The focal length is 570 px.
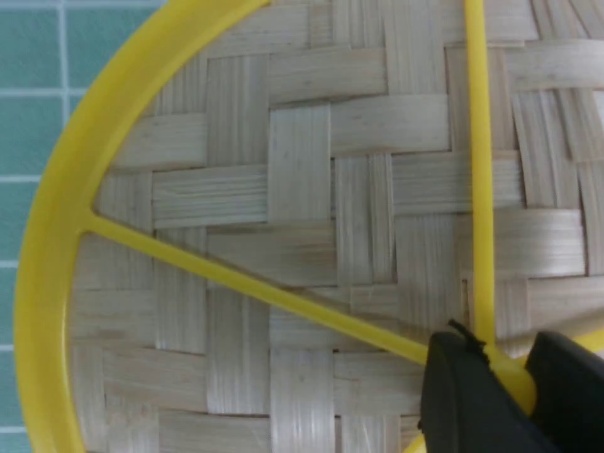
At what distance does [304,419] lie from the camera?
5.82 inches

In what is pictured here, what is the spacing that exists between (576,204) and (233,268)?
88mm

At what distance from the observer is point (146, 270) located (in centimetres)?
15.2

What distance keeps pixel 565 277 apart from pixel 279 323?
72 mm

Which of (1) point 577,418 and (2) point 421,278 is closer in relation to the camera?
(1) point 577,418

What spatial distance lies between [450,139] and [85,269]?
0.338ft

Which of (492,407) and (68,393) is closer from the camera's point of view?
(492,407)

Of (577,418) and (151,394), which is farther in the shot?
(151,394)

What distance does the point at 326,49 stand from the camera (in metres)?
0.153

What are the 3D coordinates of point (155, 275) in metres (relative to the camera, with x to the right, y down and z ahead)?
(-0.040, 0.013, 0.151)

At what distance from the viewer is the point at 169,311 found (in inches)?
5.95

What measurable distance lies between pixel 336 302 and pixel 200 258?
0.037 m

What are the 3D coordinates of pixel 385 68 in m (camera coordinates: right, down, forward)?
(0.022, -0.042, 0.152)

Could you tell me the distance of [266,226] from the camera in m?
0.149

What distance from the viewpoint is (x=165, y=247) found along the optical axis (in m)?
0.149

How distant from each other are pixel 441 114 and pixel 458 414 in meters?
0.084

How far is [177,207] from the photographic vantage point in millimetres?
151

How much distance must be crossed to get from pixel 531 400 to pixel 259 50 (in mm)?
107

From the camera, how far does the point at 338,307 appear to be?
14.7 cm

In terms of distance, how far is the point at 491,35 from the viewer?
0.151 m

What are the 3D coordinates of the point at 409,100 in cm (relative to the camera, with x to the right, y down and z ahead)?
(2.8, -3.3, 15.0)
